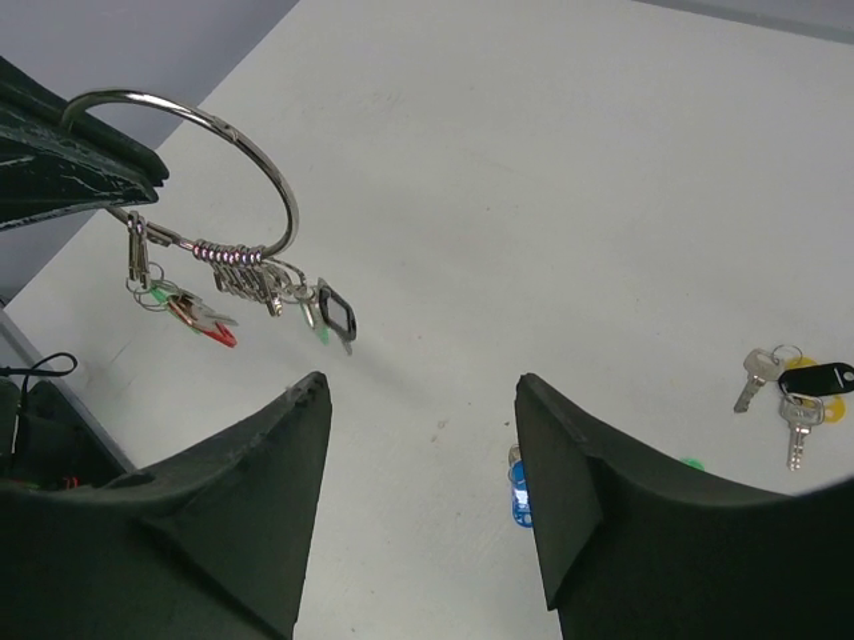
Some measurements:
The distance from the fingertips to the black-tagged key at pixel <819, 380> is 346 mm.
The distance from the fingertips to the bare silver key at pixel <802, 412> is 337 mm.
